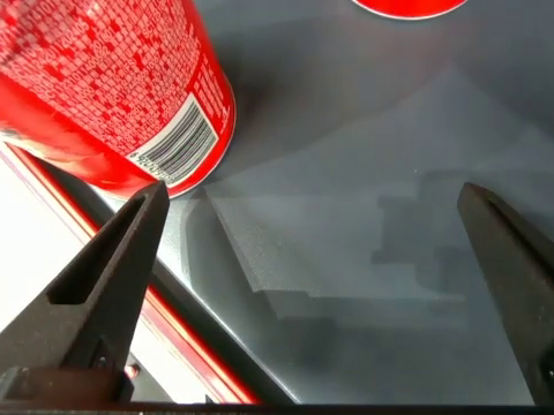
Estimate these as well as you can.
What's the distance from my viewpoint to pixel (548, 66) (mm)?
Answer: 148 millimeters from the camera.
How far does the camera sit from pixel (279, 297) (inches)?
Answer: About 5.4 inches.
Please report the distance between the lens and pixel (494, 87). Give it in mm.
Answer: That's 149 millimeters.
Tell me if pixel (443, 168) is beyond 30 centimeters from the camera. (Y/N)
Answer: N
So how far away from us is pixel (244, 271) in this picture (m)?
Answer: That's 0.142 meters.
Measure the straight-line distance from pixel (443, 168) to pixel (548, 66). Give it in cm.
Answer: My estimate is 6.2 centimeters.
